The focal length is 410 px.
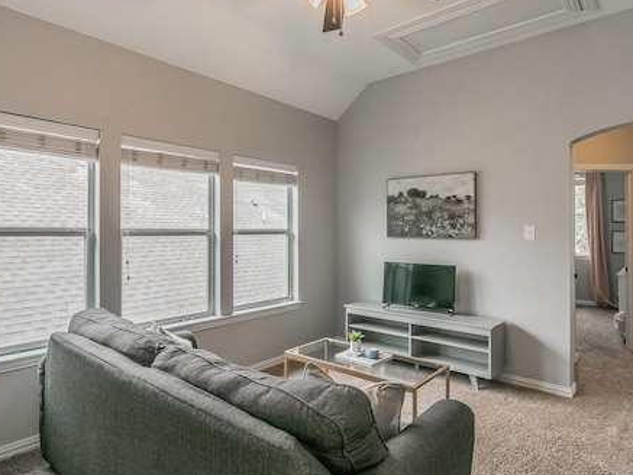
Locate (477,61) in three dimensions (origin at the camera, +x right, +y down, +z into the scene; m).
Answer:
(1.47, -1.62, 3.75)

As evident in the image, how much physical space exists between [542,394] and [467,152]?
2.16 meters

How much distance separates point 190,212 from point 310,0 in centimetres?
197

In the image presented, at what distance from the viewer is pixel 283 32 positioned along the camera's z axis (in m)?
3.37

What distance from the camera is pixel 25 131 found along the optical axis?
2.51 meters

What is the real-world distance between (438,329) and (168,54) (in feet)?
10.8

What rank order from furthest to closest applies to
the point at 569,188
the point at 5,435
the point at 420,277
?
the point at 420,277, the point at 569,188, the point at 5,435

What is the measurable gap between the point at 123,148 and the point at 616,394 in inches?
169

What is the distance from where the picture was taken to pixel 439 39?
352cm

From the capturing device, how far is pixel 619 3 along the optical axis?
118 inches

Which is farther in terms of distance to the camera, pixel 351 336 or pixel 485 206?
pixel 485 206

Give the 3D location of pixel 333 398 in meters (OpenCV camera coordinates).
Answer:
(0.05, 0.47, 1.22)

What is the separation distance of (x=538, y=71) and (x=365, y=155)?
1782 mm

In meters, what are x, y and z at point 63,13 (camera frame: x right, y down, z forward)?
(-1.62, -1.43, 2.54)

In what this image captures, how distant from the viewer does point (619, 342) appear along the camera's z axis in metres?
4.92

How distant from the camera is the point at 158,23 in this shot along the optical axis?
2.87 meters

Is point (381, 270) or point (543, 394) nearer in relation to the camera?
point (543, 394)

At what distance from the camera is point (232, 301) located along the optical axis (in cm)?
376

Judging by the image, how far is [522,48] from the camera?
3.52 metres

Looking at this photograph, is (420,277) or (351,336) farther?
(420,277)

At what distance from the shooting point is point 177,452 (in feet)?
4.53

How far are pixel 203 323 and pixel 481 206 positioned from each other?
8.83ft

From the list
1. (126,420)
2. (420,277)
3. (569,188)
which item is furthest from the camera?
(420,277)
